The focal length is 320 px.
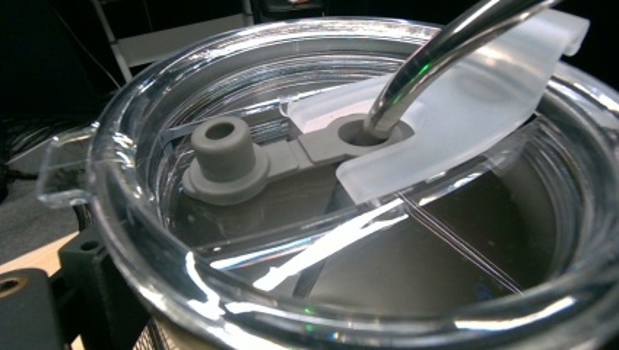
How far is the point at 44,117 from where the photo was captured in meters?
1.749

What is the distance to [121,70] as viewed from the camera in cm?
172.3

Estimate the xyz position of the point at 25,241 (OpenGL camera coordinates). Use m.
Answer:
(-1.088, -0.253, -1.204)

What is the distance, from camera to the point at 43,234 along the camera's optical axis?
1229 millimetres

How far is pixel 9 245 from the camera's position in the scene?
1193mm

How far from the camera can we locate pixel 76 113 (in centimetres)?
170.3

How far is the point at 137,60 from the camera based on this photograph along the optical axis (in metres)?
1.752

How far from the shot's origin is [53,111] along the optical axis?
5.632 feet

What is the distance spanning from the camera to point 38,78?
158.3cm

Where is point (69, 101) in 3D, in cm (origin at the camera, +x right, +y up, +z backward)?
(-126.8, 39.1, -165.7)

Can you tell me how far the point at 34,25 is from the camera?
1.412 metres

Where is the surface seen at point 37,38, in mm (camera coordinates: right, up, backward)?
(-1252, 629, -1447)
